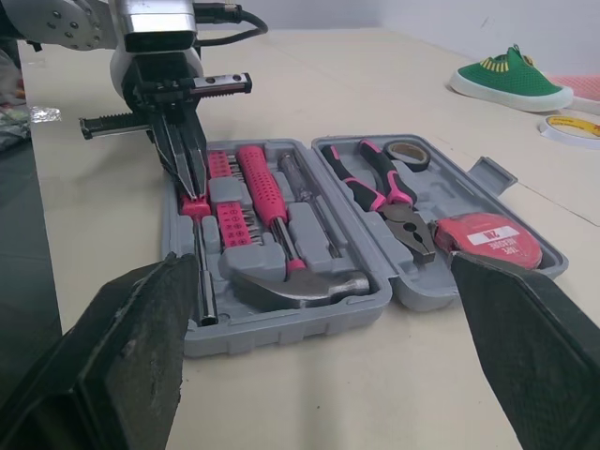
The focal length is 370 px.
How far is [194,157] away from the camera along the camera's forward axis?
0.249m

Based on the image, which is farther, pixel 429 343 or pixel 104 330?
pixel 429 343

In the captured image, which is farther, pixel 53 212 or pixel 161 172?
pixel 161 172

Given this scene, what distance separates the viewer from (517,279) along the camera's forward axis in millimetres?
73

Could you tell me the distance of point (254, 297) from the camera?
19.1cm

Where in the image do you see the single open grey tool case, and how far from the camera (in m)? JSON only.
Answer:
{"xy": [282, 340], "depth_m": 0.177}

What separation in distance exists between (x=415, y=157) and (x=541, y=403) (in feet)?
0.990

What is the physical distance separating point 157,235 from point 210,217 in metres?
0.036

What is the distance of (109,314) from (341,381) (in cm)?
12.7

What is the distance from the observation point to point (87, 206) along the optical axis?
9.90 inches

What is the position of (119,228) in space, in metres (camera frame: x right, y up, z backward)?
(-0.118, -0.002, -0.236)

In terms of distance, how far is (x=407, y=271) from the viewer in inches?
8.53

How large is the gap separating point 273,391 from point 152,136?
0.189 metres

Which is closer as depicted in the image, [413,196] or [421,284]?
[421,284]

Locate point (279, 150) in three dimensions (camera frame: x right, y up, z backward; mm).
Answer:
(-20, 64, -318)

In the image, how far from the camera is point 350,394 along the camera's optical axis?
0.161 m

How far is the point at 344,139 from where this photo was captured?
0.345m

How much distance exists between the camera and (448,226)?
0.791 ft
